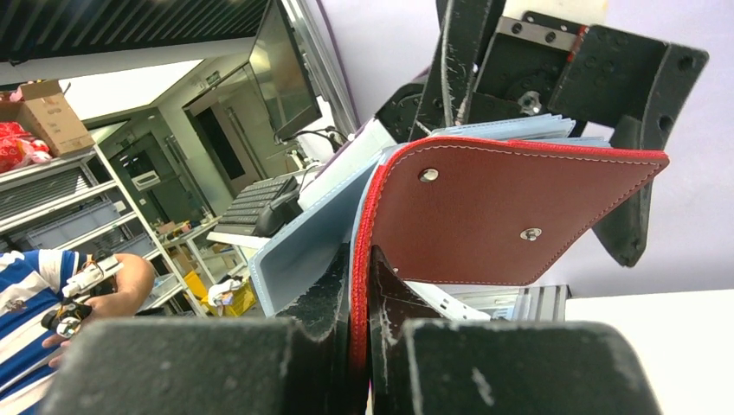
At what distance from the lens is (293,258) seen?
13.4 centimetres

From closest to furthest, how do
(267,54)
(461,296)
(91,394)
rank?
(91,394) < (267,54) < (461,296)

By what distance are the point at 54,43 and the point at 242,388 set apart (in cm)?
395.5

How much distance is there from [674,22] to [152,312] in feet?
11.450

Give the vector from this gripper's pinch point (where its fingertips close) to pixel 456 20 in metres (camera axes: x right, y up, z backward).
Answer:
(0.051, 0.119, -0.051)

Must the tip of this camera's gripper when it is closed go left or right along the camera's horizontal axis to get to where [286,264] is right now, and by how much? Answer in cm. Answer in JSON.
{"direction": "left", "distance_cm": 2.7}

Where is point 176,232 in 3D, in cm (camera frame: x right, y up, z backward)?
(-216.9, -26.7, -427.6)

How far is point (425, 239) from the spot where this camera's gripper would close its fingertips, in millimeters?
28

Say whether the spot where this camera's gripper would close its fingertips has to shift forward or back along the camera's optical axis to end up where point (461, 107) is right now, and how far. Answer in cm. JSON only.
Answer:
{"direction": "forward", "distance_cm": 5.2}

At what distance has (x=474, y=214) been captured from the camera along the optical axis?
0.145 meters

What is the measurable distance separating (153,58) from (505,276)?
442.6 cm

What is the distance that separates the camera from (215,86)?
463.8 centimetres

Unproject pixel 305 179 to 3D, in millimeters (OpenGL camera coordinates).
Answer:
(-115, 57, -720)

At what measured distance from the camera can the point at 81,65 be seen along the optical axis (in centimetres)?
317.2

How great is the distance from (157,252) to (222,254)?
1.045 metres

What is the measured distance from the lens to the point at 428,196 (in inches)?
5.36

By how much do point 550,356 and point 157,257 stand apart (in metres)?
3.744

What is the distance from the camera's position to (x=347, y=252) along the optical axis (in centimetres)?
13.1

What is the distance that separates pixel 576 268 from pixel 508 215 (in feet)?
2.131

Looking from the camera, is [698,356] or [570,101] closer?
[570,101]

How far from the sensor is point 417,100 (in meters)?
0.327

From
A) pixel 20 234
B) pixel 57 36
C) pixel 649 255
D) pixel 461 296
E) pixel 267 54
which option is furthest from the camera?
pixel 57 36

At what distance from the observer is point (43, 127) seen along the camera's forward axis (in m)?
2.560

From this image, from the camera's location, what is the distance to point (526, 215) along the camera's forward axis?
14.7cm

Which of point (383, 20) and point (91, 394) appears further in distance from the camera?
point (383, 20)

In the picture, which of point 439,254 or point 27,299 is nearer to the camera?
point 439,254

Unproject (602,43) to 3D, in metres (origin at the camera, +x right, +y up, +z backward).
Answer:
(0.131, 0.091, -0.204)
